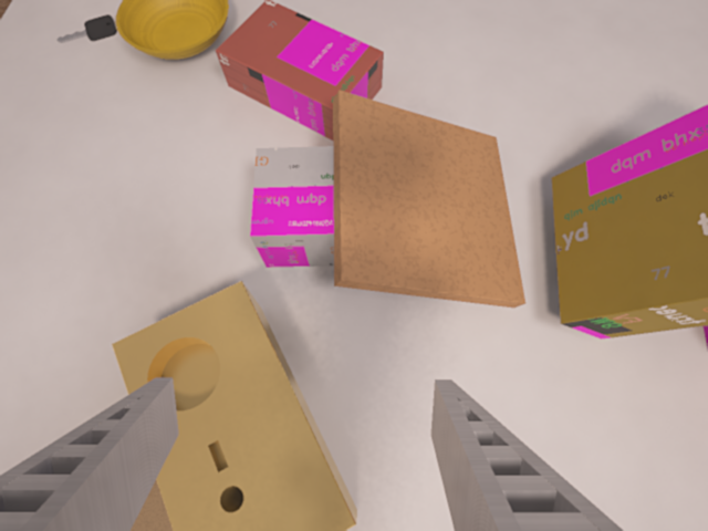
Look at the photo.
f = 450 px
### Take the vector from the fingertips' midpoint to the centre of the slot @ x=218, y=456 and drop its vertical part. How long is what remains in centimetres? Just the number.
5.9

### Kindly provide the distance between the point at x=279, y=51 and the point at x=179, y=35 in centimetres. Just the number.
12.1

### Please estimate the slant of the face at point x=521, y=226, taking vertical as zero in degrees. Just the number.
90

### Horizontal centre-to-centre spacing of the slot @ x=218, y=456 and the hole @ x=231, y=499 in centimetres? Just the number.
2.1

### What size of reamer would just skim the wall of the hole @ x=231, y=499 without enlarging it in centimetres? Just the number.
1.2

